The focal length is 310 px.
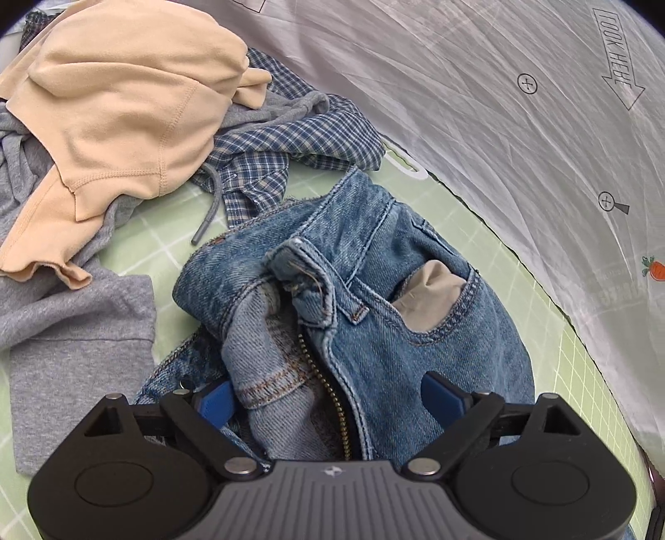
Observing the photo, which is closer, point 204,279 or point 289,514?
point 289,514

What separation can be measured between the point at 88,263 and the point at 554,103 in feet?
1.667

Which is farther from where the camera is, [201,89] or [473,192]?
[473,192]

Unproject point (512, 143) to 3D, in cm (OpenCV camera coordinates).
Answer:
(24.4, -21.5, 32.7)

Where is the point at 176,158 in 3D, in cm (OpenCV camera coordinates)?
(-11.1, -10.3, 18.4)

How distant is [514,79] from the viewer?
0.271 metres

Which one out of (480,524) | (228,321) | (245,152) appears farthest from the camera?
(245,152)

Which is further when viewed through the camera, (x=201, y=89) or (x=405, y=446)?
(x=201, y=89)

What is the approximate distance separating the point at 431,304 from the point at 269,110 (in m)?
0.245

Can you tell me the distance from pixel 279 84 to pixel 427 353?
37.0 cm

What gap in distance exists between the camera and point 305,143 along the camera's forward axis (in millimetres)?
242

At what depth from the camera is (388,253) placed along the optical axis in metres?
0.193

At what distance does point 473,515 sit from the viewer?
4.3 cm

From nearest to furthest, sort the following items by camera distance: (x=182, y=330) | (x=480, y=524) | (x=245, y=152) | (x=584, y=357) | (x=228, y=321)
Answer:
(x=480, y=524) < (x=228, y=321) < (x=182, y=330) < (x=245, y=152) < (x=584, y=357)

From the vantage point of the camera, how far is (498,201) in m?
0.380

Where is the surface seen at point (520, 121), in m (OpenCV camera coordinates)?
(0.250, -0.241, 0.302)

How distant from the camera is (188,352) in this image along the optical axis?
151 millimetres

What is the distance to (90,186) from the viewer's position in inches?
5.58

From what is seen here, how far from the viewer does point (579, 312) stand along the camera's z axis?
0.378 metres

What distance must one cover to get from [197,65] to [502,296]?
37.1 centimetres

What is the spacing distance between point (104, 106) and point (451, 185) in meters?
0.410

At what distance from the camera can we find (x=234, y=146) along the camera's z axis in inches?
8.46

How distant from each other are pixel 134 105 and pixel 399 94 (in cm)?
33.8
